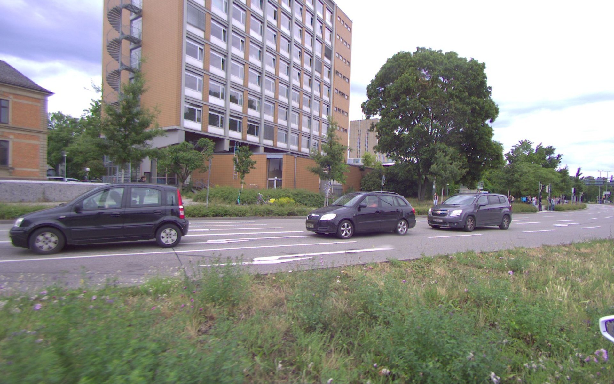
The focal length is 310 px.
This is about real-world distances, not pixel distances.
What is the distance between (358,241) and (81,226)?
21.4 ft

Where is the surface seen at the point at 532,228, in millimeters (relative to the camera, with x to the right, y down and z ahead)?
(9787, 1436, 13794)

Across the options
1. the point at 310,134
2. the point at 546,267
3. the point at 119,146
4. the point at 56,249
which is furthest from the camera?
the point at 310,134

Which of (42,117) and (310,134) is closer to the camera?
(42,117)

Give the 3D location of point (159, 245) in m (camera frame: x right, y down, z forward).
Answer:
(-3.47, 1.15, 7.27)

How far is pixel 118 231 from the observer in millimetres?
6990

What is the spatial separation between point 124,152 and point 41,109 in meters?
29.8

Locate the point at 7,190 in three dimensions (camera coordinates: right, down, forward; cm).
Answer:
(-1893, -21, 1975)

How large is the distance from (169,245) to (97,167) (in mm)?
47397

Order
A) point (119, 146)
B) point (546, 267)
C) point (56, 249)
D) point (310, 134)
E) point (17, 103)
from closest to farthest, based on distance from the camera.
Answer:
point (546, 267), point (56, 249), point (119, 146), point (17, 103), point (310, 134)

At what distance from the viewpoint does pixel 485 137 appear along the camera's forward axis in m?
35.8

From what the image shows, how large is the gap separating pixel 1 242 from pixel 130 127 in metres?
8.61

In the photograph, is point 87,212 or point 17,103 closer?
point 87,212

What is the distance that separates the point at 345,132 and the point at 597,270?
67.3 m

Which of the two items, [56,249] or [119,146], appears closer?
[56,249]

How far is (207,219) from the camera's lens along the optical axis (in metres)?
14.4

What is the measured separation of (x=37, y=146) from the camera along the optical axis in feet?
114

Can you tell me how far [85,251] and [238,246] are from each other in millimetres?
3097

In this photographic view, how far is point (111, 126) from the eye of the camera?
14.4 metres

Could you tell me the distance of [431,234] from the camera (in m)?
10.8

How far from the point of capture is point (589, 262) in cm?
614

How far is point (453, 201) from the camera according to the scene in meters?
13.9

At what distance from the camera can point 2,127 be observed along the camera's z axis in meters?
32.4
